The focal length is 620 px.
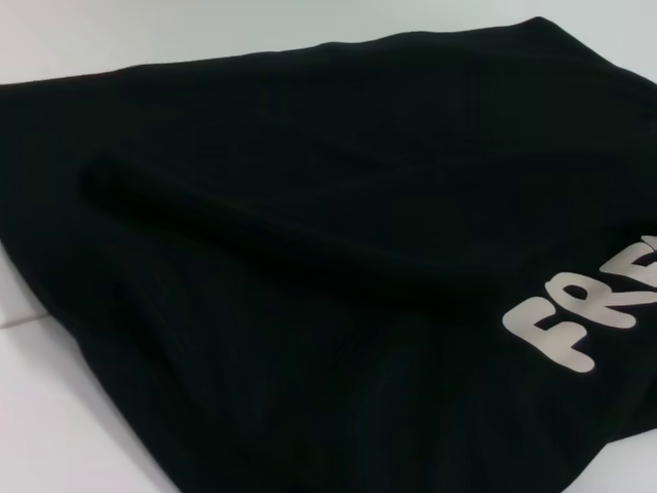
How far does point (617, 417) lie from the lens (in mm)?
267

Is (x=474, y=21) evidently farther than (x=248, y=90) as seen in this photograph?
Yes

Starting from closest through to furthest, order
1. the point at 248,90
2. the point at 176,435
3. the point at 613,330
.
the point at 176,435 → the point at 613,330 → the point at 248,90

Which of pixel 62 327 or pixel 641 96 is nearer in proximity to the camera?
pixel 62 327

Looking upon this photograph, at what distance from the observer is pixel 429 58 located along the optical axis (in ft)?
1.665

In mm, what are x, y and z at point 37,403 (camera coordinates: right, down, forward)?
(-108, 58, 239)

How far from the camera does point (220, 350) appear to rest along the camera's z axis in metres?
0.256

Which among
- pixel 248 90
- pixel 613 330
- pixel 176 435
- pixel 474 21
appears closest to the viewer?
pixel 176 435

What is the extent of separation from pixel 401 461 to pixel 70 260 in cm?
17.0

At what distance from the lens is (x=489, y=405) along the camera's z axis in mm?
263

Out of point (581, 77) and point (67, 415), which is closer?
point (67, 415)

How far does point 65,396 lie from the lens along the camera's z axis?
9.55 inches

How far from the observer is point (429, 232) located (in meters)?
0.342

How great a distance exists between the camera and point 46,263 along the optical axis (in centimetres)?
28.7

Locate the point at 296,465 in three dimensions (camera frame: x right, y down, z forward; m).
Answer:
(-0.009, 0.079, 0.229)

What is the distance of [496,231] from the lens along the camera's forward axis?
13.90 inches

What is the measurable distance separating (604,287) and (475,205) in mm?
83

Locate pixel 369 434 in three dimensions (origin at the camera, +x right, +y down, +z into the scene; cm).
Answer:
(1.8, 7.2, 24.3)

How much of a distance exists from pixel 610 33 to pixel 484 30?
0.148 meters

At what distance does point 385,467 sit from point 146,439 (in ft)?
0.293

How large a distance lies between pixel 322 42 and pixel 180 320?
32.8 centimetres

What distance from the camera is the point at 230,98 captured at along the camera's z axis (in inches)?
16.46

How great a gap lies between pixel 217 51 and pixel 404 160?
0.182 metres
